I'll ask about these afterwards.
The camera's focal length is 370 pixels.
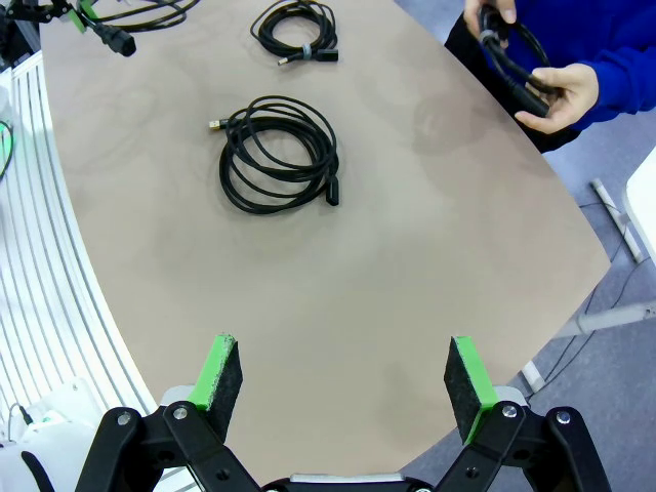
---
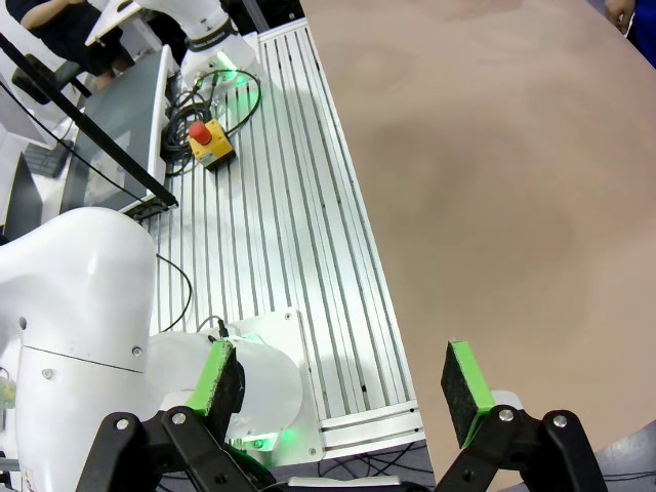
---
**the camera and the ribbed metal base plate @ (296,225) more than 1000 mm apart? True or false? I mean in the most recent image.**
False

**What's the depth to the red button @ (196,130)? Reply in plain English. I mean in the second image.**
I'd say 682 mm.

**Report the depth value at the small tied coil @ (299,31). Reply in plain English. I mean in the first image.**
It's 501 mm away.

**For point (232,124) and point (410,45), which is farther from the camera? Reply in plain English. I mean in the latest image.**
Point (232,124) is deeper.

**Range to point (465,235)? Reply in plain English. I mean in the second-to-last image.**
The camera is 426 mm from point (465,235).

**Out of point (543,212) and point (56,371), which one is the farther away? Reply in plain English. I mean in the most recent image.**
Point (543,212) is further.

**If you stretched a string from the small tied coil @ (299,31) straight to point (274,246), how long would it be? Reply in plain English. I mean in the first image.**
Somewhere around 350 mm.

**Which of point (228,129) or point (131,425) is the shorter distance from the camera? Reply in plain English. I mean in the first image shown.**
The closer one is point (131,425).

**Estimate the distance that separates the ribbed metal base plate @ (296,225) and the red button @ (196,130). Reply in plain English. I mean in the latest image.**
The distance is about 288 mm.

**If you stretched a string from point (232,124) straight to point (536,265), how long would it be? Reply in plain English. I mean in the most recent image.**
Around 704 mm, point to point.

